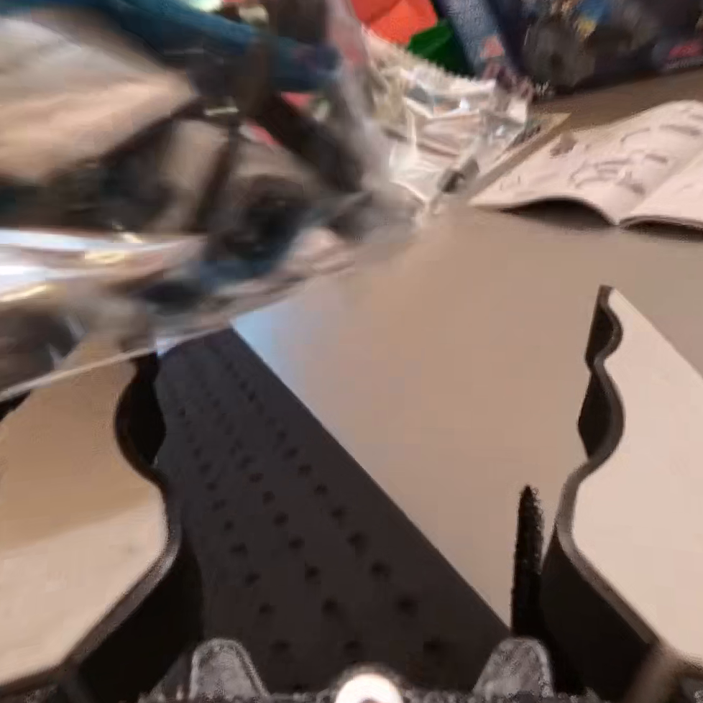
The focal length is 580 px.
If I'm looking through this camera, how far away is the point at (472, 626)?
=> 19.8 centimetres
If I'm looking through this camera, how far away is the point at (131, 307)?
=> 8.1 centimetres
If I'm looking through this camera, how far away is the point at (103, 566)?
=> 7.0 centimetres
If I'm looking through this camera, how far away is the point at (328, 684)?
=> 20.5 centimetres
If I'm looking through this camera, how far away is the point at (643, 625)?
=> 6.1 centimetres
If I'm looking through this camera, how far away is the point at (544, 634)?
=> 19.7 centimetres
